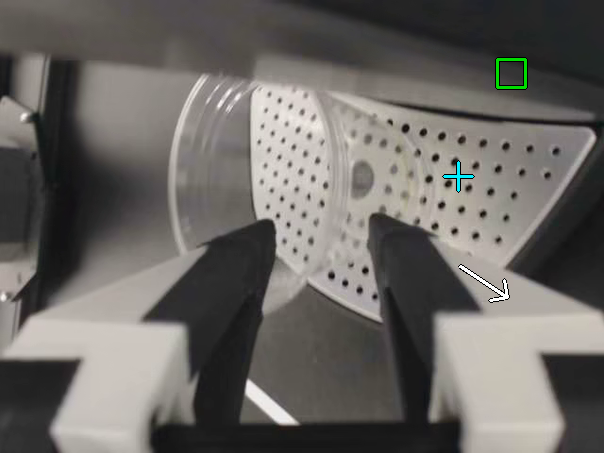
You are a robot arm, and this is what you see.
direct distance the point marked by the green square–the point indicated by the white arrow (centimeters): 5.6
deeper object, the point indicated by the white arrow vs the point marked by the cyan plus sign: point marked by the cyan plus sign
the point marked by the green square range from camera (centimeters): 11.0
